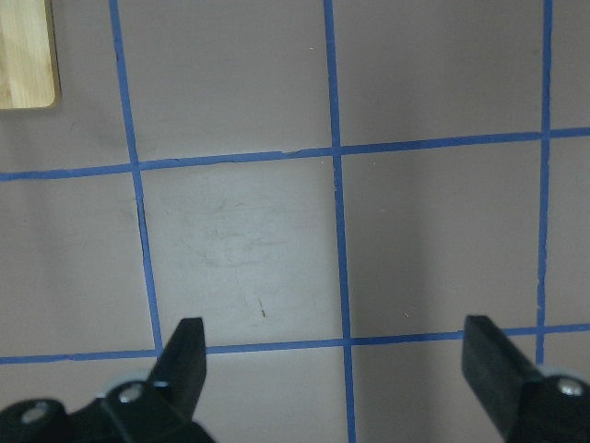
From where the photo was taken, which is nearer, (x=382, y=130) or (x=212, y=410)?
(x=382, y=130)

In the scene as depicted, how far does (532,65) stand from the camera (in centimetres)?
48.5

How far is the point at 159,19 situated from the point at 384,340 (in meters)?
0.466

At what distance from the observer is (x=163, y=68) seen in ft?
1.625

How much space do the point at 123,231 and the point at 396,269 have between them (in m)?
0.339

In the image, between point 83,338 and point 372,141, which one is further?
point 83,338

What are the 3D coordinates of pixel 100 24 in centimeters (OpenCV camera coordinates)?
(-22.9, -22.2, 48.9)

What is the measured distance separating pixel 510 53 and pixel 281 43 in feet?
0.844

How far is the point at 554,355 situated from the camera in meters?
0.543

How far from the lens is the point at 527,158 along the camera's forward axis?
0.502m

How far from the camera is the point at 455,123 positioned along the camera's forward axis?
49.8cm

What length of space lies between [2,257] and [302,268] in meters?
0.377

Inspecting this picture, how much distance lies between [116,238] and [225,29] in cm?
28.0

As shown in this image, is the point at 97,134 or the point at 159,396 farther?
the point at 97,134

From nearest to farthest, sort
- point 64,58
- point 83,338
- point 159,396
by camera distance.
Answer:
point 159,396, point 64,58, point 83,338

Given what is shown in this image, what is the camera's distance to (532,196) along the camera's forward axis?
51.0 cm

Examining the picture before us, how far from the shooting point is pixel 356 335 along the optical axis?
0.545 meters

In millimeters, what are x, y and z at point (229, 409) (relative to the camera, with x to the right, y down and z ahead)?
(-97, 249, 567)

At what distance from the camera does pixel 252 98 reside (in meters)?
0.499

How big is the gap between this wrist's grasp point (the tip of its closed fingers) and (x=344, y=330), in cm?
40.1

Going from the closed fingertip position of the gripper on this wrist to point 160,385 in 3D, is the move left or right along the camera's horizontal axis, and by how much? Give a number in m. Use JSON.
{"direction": "left", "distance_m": 0.047}

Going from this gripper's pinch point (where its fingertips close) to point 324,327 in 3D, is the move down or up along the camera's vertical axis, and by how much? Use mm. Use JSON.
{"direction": "down", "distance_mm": 96}

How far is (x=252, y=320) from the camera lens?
1.789 feet

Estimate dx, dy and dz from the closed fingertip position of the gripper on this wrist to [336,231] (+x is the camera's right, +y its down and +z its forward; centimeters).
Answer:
(3.0, -2.5, 36.4)

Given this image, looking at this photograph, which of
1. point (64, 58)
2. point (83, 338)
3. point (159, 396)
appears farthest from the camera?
point (83, 338)

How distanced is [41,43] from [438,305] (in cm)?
55.8

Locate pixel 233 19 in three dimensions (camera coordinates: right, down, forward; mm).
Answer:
(-77, -225, 484)
